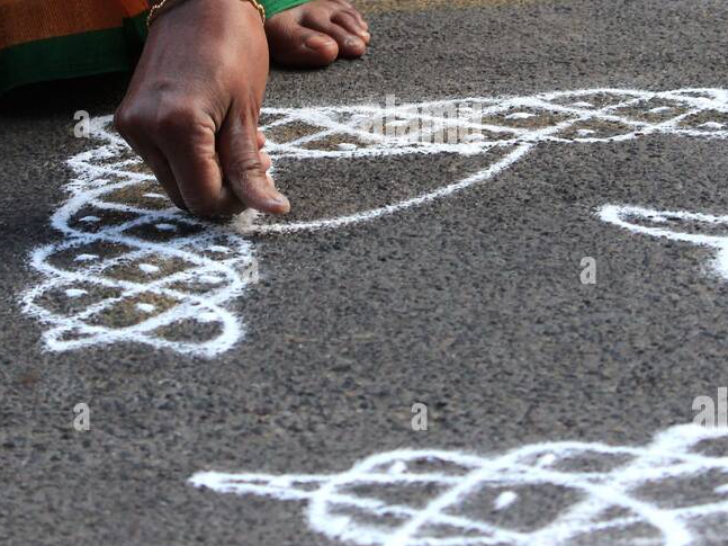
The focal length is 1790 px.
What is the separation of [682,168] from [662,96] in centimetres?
26

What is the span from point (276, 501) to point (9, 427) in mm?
329

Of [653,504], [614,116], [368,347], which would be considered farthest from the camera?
[614,116]

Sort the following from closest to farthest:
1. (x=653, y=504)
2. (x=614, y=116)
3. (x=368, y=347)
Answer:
1. (x=653, y=504)
2. (x=368, y=347)
3. (x=614, y=116)

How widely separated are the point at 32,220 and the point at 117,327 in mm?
359

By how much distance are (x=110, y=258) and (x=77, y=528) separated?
1.96 ft

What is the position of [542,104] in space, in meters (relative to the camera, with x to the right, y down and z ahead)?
(0.26, -0.25, 2.60)

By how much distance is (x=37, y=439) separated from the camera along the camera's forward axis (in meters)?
1.85

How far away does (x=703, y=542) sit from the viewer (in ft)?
5.31

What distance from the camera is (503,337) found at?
1.97 metres

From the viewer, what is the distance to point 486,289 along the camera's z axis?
208cm

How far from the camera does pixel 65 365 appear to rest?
6.52 feet

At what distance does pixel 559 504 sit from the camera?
1.69 m

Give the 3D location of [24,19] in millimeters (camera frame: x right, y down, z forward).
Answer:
(-514, -383, 2706)

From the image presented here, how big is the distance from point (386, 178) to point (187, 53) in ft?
1.09

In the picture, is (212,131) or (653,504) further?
(212,131)

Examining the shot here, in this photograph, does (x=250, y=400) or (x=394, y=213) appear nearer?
(x=250, y=400)

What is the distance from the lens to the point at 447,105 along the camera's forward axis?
2.64 meters

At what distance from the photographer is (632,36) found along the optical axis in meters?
2.82

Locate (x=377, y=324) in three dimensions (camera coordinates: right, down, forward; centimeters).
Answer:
(2, 6, 202)

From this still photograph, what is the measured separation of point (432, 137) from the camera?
8.28 feet

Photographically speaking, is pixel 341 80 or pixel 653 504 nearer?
pixel 653 504

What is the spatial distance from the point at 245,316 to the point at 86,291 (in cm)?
22
